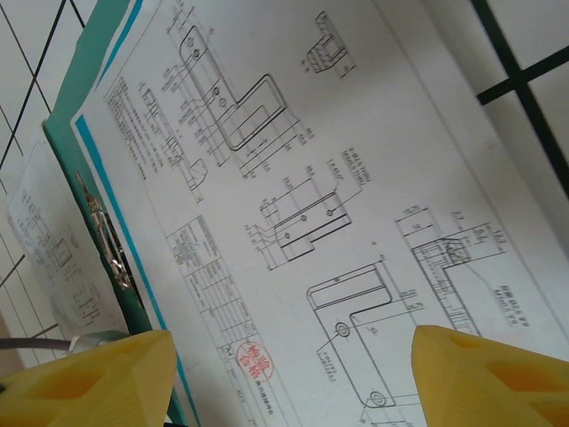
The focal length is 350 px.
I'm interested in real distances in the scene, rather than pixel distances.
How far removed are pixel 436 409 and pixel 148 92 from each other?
0.715ft

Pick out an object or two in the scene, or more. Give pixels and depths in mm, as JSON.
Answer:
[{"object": "red oval stamp", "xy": [253, 358], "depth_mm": 220}, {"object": "small metal clip", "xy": [106, 240], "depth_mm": 299}]

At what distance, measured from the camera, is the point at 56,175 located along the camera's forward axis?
326 millimetres

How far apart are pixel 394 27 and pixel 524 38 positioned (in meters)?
0.041

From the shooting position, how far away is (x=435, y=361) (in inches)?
3.11

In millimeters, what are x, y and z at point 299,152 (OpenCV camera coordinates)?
(7, -30, 162)

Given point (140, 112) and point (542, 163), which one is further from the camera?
point (140, 112)

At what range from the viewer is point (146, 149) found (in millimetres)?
232

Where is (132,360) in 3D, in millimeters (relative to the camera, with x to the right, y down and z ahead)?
(-32, 30, 73)

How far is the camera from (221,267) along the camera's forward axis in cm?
21.6

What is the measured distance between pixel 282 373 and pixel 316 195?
0.114 m

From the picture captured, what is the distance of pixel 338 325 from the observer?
0.174 metres

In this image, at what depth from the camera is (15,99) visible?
340 millimetres

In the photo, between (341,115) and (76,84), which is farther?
(76,84)

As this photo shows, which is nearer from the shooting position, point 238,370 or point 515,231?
point 515,231

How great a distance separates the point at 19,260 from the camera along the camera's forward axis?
18.78 inches

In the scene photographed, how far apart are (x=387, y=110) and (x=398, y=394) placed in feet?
0.420

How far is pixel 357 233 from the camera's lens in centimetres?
15.4
